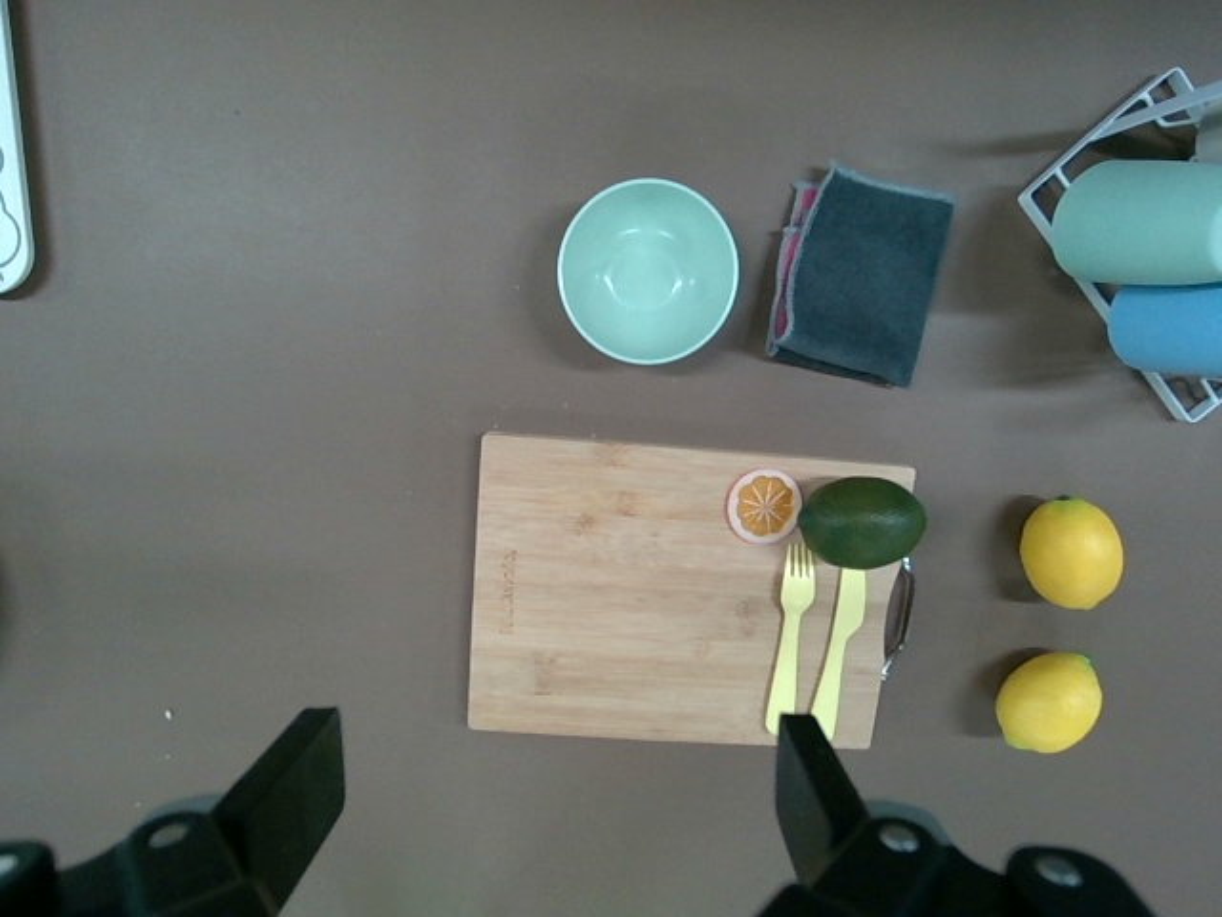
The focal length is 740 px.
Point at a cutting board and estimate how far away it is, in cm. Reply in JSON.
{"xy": [625, 616], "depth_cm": 57.5}
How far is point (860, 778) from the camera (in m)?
0.619
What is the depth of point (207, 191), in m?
0.522
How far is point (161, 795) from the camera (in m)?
0.598
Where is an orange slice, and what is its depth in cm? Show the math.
Location: (766, 497)
Endpoints: (763, 470), (763, 543)
Size in pixels = 543 - 470 = 73 px
Physical size ~ 5.6 cm
Distance from the camera = focal length * physical size / size in pixels = 740 * 5.6 / 73 = 56.8 cm
